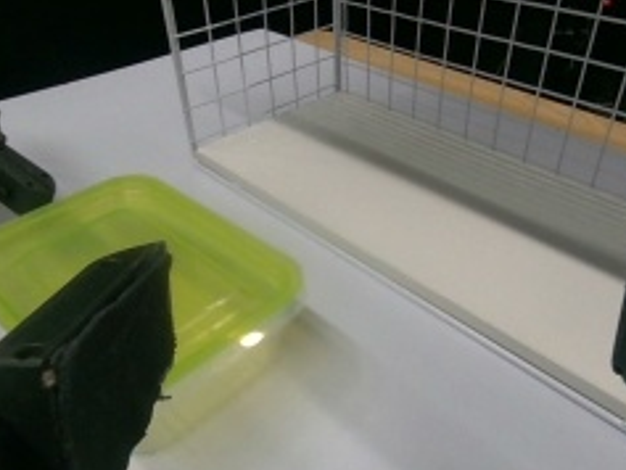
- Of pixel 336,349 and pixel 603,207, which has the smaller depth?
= pixel 336,349
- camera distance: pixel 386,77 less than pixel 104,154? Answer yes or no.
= No
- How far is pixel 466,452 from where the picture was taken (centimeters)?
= 23.7
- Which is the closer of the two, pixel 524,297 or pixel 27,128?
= pixel 524,297
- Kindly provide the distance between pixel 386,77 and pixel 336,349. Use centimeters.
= 32.7
